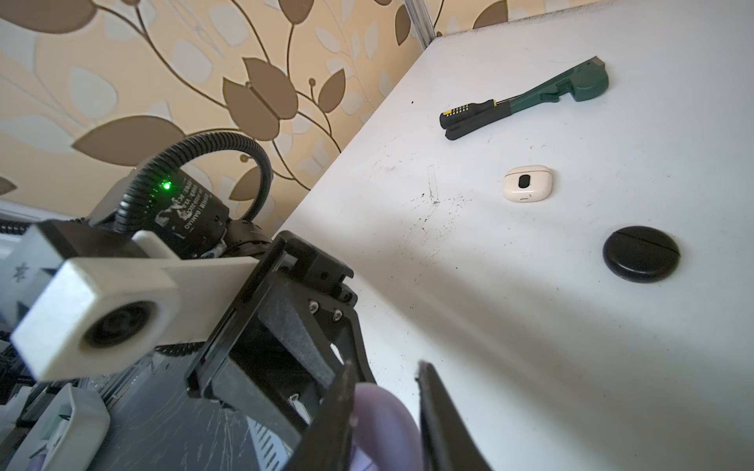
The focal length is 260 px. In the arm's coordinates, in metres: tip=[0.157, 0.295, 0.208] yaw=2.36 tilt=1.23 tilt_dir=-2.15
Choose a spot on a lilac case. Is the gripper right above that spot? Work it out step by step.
Lilac case: at (388, 428)
Where the gripper would land: (500, 429)
Gap right in the image ≈ -0.003 m
Gap up in the image ≈ -0.013 m
Image right, in the arm's axes = (cos(yaw), sin(yaw)) = (cos(2.36), sin(2.36)) = (-0.710, 0.704)
Image up, in the arm's axes = (-sin(yaw), cos(yaw)) = (-0.704, -0.710)
Move = gap right * image right + gap up * image up = -0.003 * (-0.710, 0.704) + (-0.013) * (-0.704, -0.710) = (0.011, 0.007) m
Goal = tip + move = (0.157, 0.295) + (0.011, 0.007) = (0.168, 0.302) m
Length of the move = sqrt(0.011^2 + 0.007^2) = 0.013 m
Lined up (within 0.02 m)? 0.013 < 0.02, so yes
